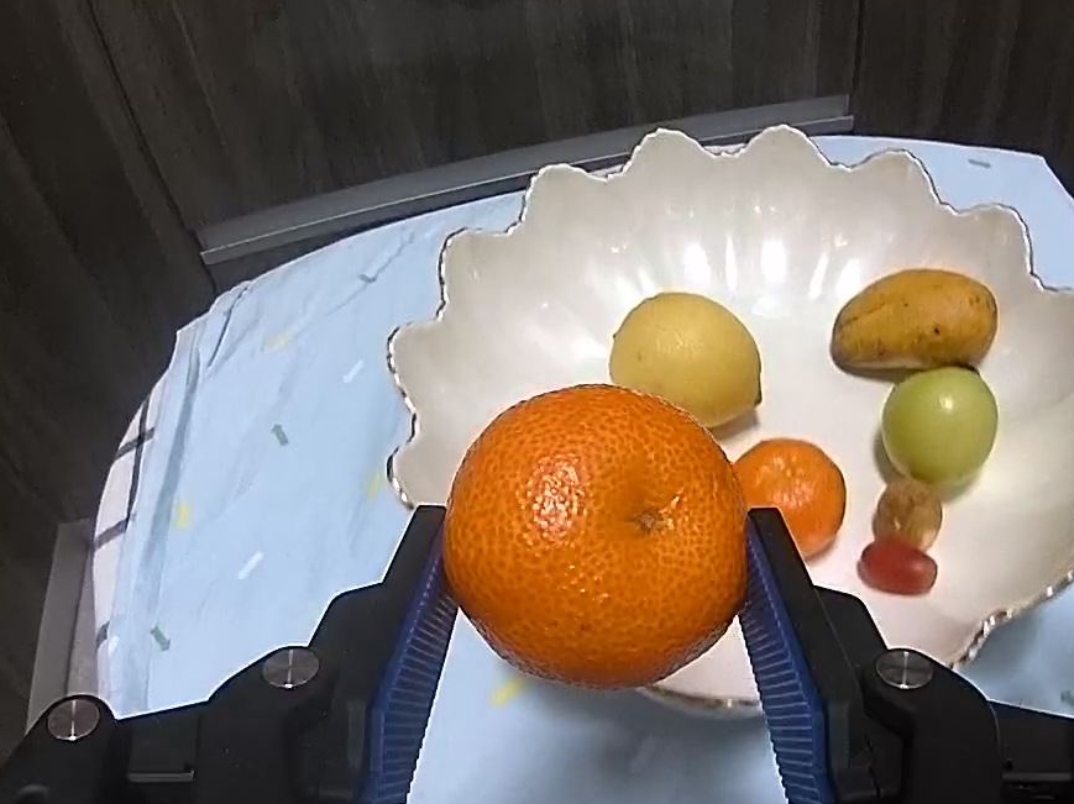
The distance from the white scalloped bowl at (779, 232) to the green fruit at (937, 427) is 144 mm.
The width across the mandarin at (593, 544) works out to 42 mm.
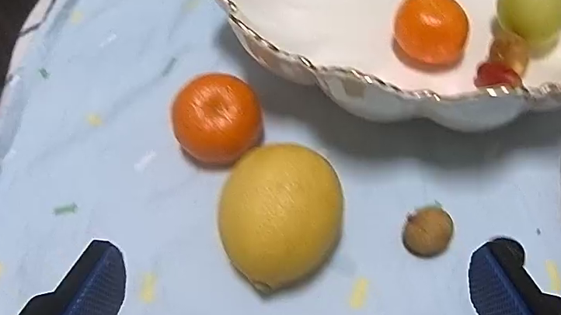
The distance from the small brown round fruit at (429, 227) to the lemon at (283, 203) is 70 mm.
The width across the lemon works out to 54 mm.
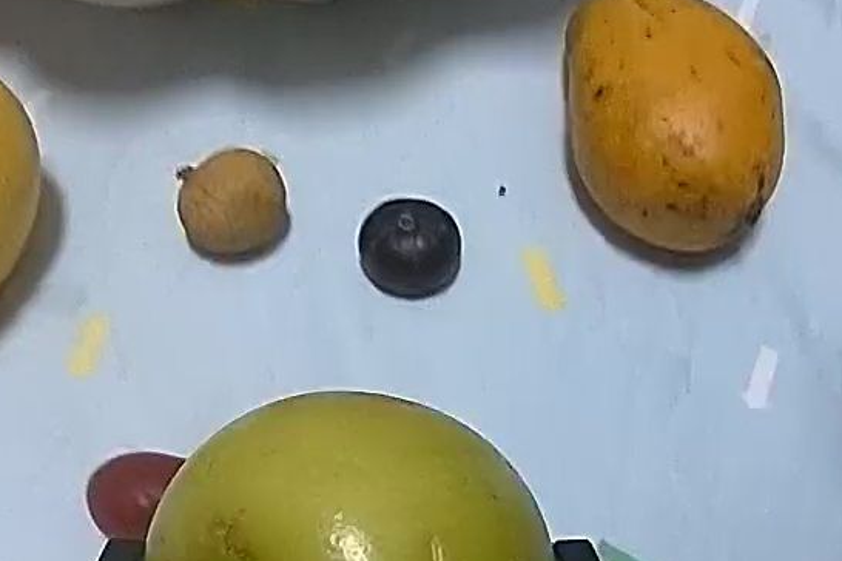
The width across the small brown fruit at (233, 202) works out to 23 mm.
